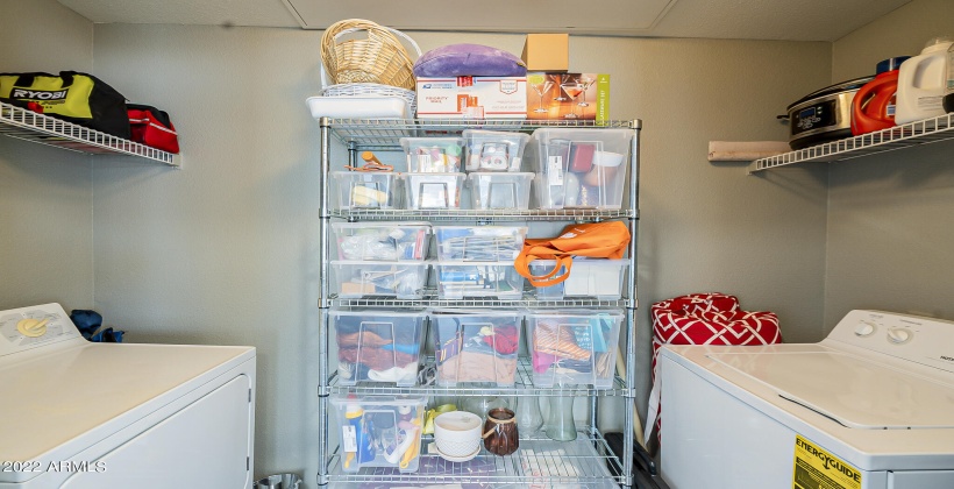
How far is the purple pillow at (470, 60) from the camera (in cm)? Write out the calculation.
Opposite edges: (413, 67), (526, 66)
Real size ≈ 35.8 cm
Size in the image = √((526 - 413)² + (67 - 66)²) = 113 px
Focal length ≈ 410 px
Depth = focal length · real size / size in the image = 410 · 35.8 / 113 = 129.9 cm
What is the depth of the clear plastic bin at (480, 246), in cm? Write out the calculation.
Opposite edges: (435, 243), (524, 243)
Real size ≈ 29.4 cm
Size in the image = 524 - 435 = 89 px
Depth = focal length · real size / size in the image = 410 · 29.4 / 89 = 135.4 cm
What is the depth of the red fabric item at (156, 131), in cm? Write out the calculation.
Opposite edges: (127, 104), (179, 152)
Real size ≈ 26.3 cm
Size in the image = √((179 - 127)² + (152 - 104)²) = 71 px
Depth = focal length · real size / size in the image = 410 · 26.3 / 71 = 151.9 cm
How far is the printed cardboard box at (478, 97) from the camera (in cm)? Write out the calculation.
Opposite edges: (416, 97), (527, 97)
Real size ≈ 36.1 cm
Size in the image = 527 - 416 = 111 px
Depth = focal length · real size / size in the image = 410 · 36.1 / 111 = 133.3 cm
